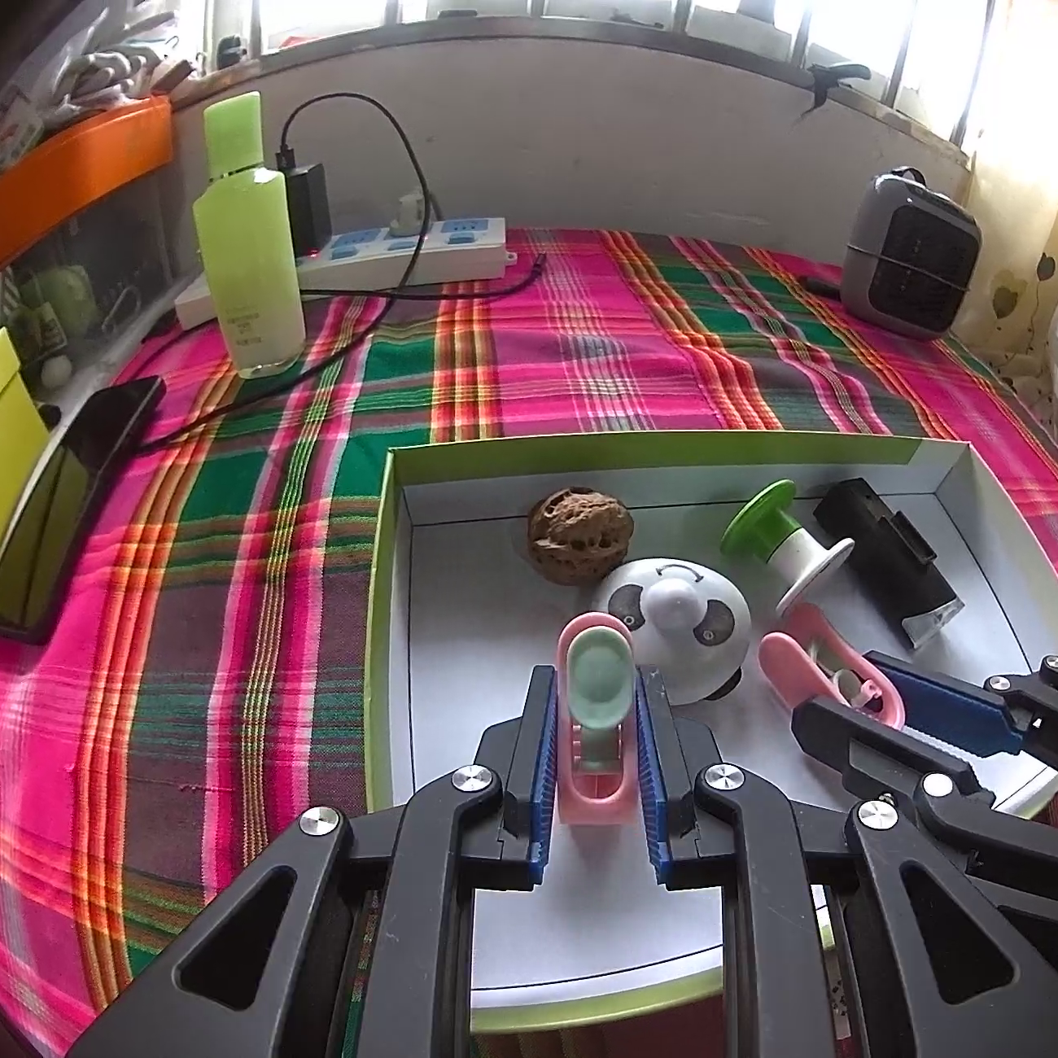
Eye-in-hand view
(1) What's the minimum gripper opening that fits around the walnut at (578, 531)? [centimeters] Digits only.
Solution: 3.0
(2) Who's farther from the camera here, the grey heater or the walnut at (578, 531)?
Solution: grey heater
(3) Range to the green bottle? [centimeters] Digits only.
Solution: 15.2
